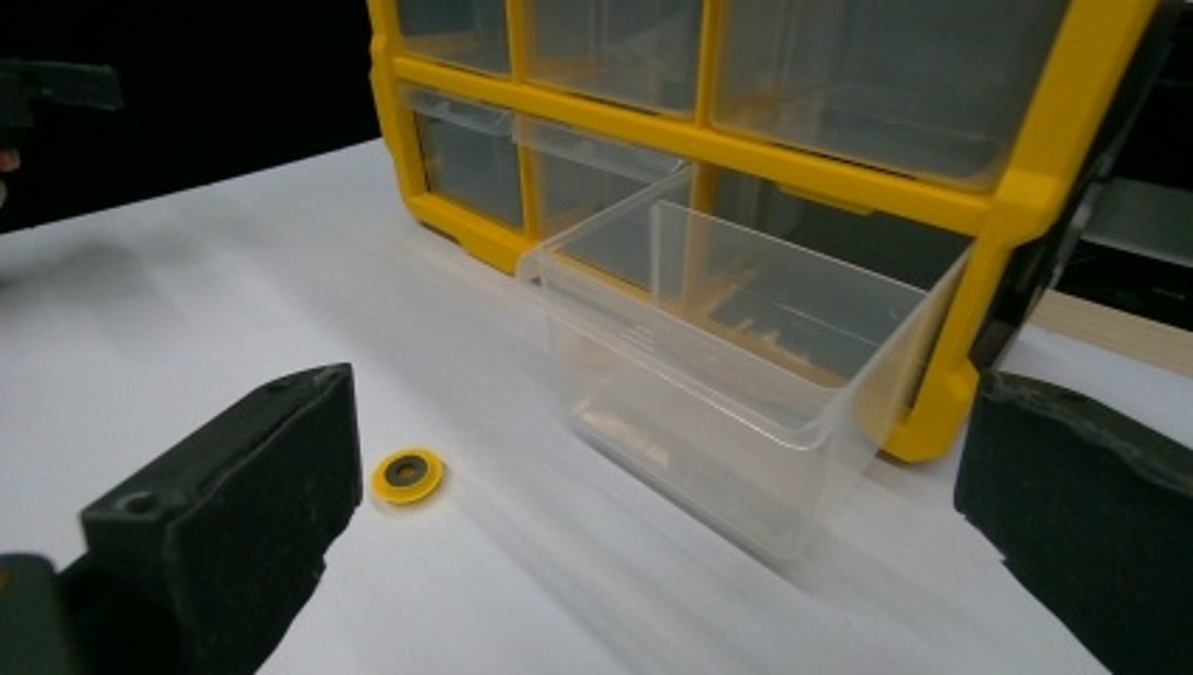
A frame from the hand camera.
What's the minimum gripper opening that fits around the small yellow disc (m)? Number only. 0.028
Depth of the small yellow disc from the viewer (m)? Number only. 0.265
